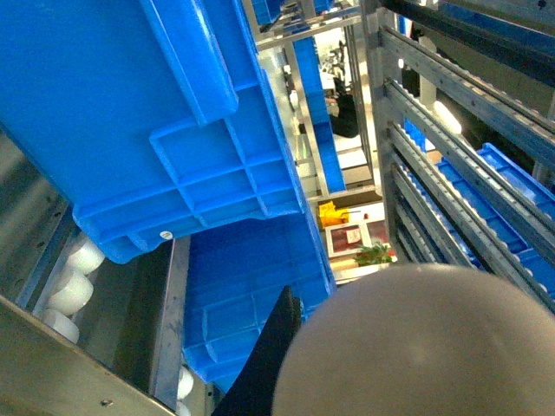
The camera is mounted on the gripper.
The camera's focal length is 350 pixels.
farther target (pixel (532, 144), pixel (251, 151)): pixel (532, 144)
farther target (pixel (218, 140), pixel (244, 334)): pixel (244, 334)
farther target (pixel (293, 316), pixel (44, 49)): pixel (44, 49)
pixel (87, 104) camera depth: 20 centimeters
